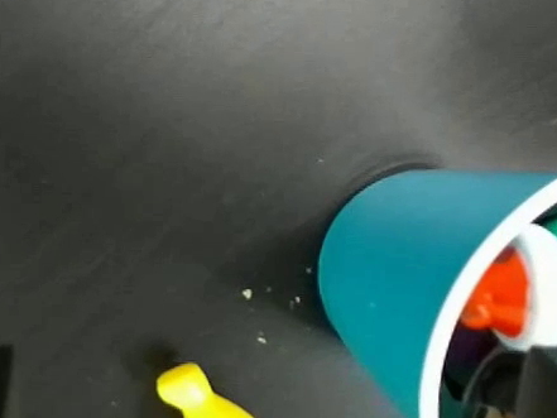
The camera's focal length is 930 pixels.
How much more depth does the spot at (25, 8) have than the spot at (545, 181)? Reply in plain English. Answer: Something like 59 millimetres.
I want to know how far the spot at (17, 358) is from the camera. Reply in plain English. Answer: About 285 millimetres from the camera.
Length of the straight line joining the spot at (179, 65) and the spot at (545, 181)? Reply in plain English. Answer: It's about 119 millimetres.
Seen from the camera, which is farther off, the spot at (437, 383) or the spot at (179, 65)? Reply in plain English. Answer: The spot at (179, 65) is more distant.
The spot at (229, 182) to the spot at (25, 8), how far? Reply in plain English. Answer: Looks like 82 millimetres.
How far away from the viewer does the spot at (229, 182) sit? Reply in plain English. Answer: Estimated at 296 millimetres.
